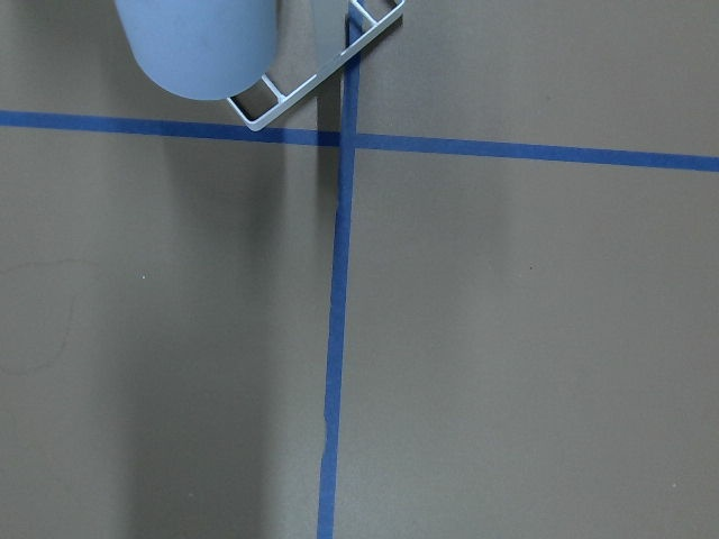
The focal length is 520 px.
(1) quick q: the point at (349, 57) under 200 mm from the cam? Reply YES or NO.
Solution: NO.
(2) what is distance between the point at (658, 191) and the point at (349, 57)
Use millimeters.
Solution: The distance is about 228 mm.
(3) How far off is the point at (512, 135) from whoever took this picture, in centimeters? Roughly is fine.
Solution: The depth is 35 cm.
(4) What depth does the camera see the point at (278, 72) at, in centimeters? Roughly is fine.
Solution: About 34 cm from the camera.
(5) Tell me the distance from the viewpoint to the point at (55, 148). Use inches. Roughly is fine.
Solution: Its depth is about 13 in.
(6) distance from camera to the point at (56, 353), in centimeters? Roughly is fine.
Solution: The camera is 33 cm from the point at (56, 353).
